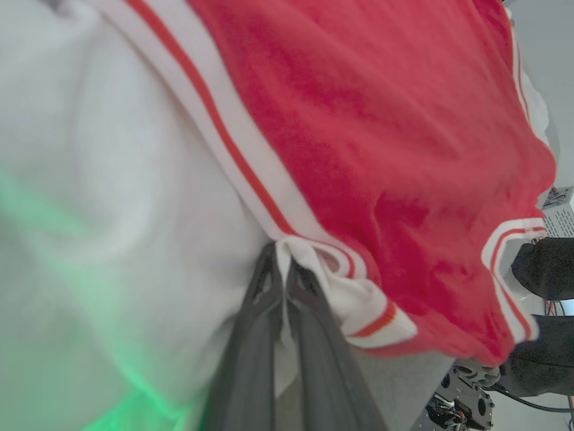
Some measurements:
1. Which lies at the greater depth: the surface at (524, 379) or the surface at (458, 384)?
It's the surface at (524, 379).
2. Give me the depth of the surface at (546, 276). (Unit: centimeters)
103.3 cm, roughly.
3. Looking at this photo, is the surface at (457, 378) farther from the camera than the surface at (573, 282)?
No.
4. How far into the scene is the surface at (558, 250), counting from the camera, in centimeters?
About 100.7 cm from the camera.
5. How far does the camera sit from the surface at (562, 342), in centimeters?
About 61.1 cm.
